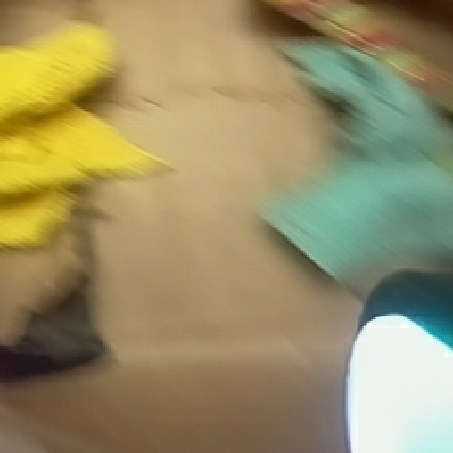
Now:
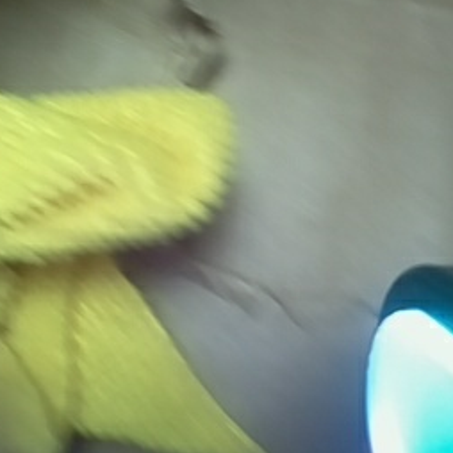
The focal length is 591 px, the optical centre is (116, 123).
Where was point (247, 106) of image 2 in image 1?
[109, 24]
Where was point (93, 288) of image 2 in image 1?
[71, 118]
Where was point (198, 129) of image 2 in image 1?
[91, 37]
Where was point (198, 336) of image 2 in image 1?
[121, 126]
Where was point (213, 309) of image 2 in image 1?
[123, 114]
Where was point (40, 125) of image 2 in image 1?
[32, 55]
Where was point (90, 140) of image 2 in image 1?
[53, 54]
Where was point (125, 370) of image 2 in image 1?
[96, 146]
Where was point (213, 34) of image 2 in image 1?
out of view
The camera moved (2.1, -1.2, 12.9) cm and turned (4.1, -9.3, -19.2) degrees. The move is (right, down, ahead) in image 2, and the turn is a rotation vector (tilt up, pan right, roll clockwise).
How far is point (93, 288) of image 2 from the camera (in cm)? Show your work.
In image 1: (71, 118)
Lens distortion: small
With the camera's turn undone = (71, 118) rotated by (-4.1, 9.3, 19.2) degrees = (162, 161)
Parallax in y = 161 - 288 = -127 px
Pixels from centre = 161 - 123 = 38 px
Depth = (focal length · move down - pixels from centre · move ahead) / parallax = (591 · (-1.2) - 38 · 12.9) / (-127) = (-709.2 - 490.2) / (-127) = -1199.4 / (-127) = 9.4 cm
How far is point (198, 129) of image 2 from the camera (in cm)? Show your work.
In image 1: (91, 37)
Lens distortion: small
With the camera's turn undone = (91, 37) rotated by (-4.1, 9.3, 19.2) degrees = (208, 91)
Parallax in y = 91 - 129 = -38 px
Pixels from centre = 91 - 123 = -32 px
Depth = (focal length · move down - pixels from centre · move ahead) / parallax = (591 · (-1.2) - (-32) · 12.9) / (-38) = (-709.2 - (-412.8)) / (-38) = -296.4 / (-38) = 7.8 cm
